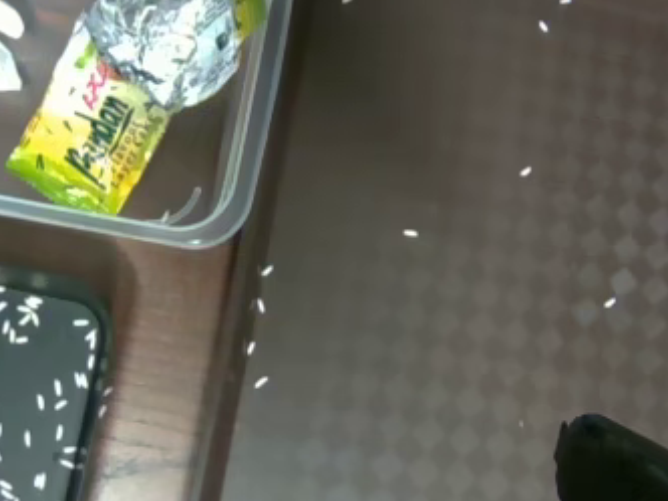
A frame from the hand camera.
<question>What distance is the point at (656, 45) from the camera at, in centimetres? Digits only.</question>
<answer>36.4</answer>
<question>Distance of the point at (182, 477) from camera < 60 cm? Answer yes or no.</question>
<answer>Yes</answer>
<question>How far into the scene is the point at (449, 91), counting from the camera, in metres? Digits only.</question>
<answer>0.335</answer>
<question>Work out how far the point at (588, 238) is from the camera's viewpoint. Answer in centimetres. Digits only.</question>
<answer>34.4</answer>
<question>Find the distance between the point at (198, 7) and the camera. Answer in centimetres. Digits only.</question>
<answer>25.0</answer>
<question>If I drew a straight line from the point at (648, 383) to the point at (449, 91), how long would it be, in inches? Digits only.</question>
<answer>6.8</answer>
